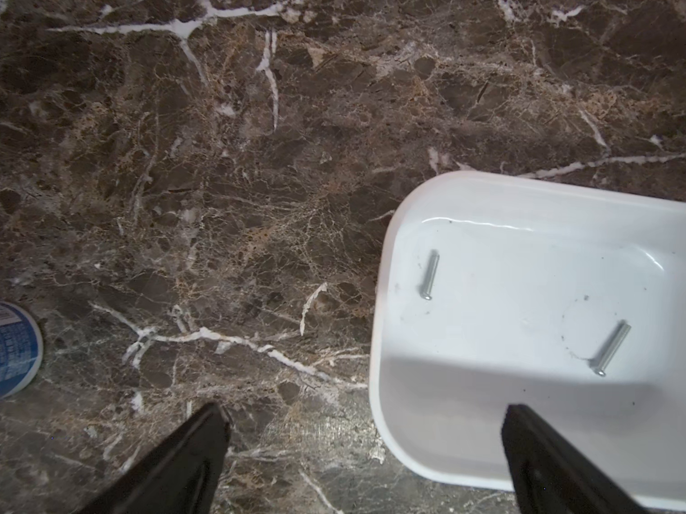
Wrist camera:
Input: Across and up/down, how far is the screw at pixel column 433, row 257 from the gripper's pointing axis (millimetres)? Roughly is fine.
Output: right: 53 millimetres and down: 23 millimetres
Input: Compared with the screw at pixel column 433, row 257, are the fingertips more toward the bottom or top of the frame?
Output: bottom
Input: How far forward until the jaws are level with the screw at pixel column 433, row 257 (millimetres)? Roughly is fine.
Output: 143 millimetres
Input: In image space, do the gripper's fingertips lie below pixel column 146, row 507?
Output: no
